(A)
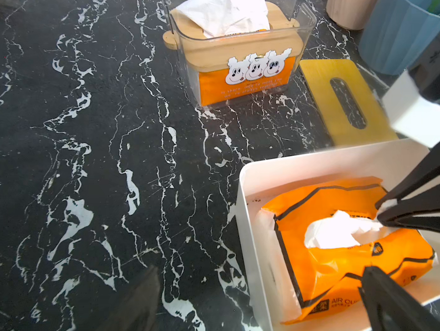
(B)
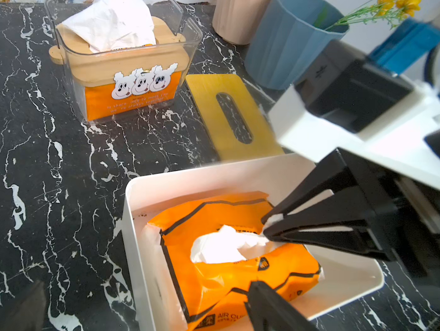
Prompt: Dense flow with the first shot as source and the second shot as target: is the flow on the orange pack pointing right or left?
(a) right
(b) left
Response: (b)

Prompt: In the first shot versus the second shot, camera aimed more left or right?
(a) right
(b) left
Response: (b)

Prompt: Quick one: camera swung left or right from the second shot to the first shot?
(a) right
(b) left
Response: (b)

